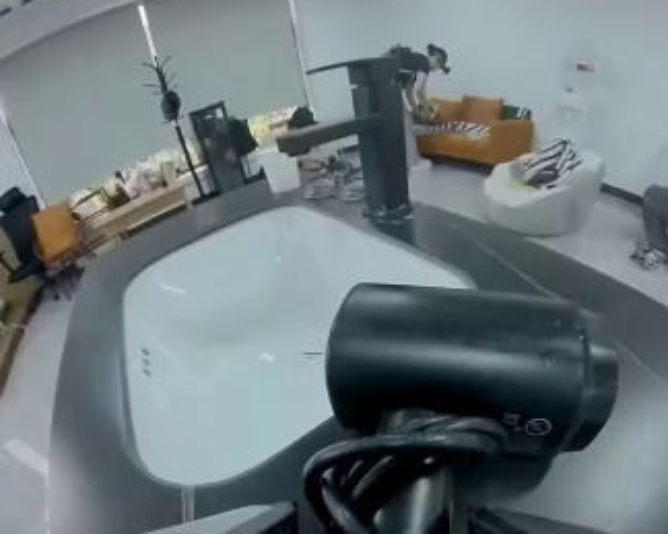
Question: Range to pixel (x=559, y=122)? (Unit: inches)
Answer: It's 87.6 inches away.

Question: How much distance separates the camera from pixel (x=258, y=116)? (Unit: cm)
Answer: 399.5 centimetres from the camera.

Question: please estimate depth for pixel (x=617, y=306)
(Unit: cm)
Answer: Close to 20.4 centimetres.

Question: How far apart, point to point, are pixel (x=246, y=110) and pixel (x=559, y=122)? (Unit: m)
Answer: Straight line: 3.393 metres.

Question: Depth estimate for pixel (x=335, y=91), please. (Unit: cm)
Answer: 419.8 centimetres or so.

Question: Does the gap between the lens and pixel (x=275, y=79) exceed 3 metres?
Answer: Yep.

